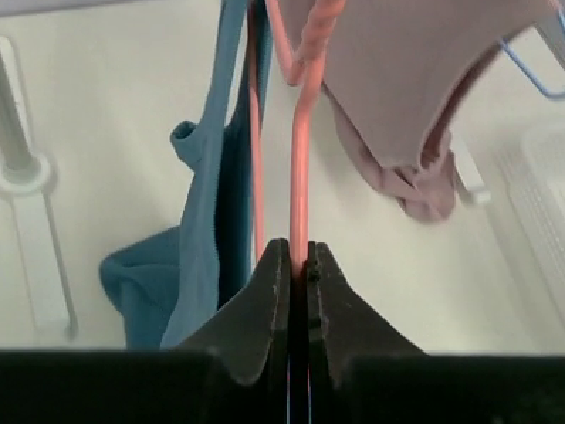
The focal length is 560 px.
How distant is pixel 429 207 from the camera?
2.191 feet

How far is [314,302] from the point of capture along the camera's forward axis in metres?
0.100

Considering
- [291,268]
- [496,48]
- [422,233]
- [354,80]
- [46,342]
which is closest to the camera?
[291,268]

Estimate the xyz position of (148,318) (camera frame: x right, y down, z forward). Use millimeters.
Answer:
(-131, 104, 558)

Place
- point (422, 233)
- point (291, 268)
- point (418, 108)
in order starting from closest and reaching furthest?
point (291, 268) < point (418, 108) < point (422, 233)

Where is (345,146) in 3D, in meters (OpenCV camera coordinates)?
(0.081, -0.083, 0.698)

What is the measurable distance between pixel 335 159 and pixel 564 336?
1.129ft

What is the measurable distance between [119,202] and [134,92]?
0.147 meters

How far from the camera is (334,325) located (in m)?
0.088

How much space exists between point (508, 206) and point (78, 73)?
56.7 centimetres

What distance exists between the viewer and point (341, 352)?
7.5cm

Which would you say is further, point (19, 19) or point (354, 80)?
point (19, 19)

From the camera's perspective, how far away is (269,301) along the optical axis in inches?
3.91

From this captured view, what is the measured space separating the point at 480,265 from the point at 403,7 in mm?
344

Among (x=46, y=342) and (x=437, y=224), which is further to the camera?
(x=437, y=224)

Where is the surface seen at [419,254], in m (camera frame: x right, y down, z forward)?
(0.163, 0.050, 0.654)

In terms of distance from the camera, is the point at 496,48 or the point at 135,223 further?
the point at 135,223

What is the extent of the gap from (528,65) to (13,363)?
918mm

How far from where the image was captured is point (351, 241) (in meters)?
0.646

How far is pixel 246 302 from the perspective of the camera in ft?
0.325

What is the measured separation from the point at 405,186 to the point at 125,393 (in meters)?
0.653

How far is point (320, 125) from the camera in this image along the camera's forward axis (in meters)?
0.707

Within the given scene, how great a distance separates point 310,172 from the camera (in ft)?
2.215
